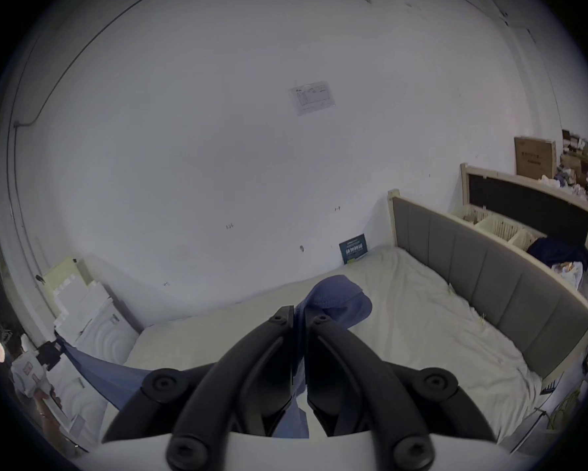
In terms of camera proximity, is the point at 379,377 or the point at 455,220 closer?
the point at 379,377

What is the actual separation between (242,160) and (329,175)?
47.9cm

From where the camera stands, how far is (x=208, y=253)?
3.498 feet

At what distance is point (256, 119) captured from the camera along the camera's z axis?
84.4 centimetres

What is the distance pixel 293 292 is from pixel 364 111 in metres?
1.13

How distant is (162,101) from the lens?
2.340ft

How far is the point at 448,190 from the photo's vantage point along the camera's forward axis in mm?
1095

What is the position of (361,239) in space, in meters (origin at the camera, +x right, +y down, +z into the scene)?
(0.431, 0.025, 1.144)

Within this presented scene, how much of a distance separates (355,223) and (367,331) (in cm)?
65.4

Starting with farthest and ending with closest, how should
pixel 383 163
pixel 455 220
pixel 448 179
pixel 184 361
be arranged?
pixel 448 179, pixel 383 163, pixel 184 361, pixel 455 220

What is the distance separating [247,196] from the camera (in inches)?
38.59

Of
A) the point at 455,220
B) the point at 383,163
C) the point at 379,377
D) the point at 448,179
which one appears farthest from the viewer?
the point at 448,179

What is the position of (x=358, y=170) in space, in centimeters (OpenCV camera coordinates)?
(37.1, -37.3, 99.2)

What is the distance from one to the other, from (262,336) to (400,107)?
1336mm

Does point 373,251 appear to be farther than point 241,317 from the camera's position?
Yes

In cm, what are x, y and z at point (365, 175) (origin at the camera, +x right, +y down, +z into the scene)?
(41.8, -34.8, 100.6)

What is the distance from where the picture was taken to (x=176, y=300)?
1155 millimetres

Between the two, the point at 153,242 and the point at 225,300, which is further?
the point at 225,300

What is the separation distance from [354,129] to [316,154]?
0.887ft

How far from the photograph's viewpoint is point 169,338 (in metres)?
0.93

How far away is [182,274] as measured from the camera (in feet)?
3.58

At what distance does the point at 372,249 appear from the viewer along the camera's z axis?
1159 millimetres

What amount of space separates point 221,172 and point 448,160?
155.6 centimetres
